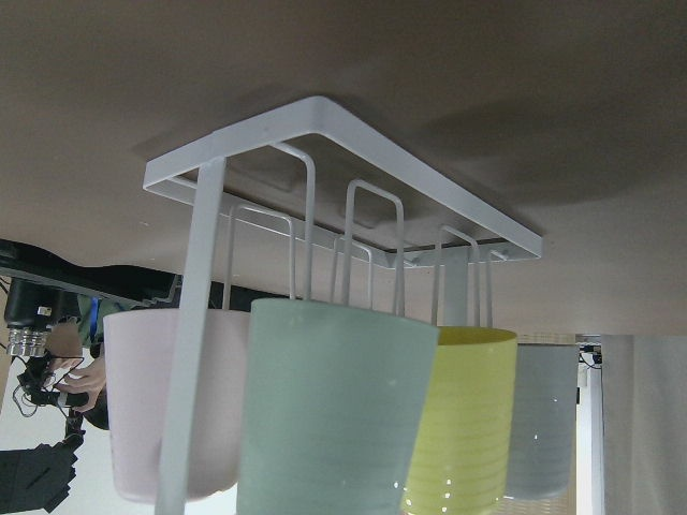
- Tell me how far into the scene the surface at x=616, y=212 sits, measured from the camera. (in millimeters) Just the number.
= 284
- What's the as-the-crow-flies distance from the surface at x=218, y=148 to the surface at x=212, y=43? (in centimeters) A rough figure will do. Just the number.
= 6
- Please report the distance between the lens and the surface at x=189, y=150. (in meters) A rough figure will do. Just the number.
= 0.24
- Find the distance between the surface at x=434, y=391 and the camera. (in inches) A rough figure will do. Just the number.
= 9
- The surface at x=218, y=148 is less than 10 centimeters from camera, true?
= no
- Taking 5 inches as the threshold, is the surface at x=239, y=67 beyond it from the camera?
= yes
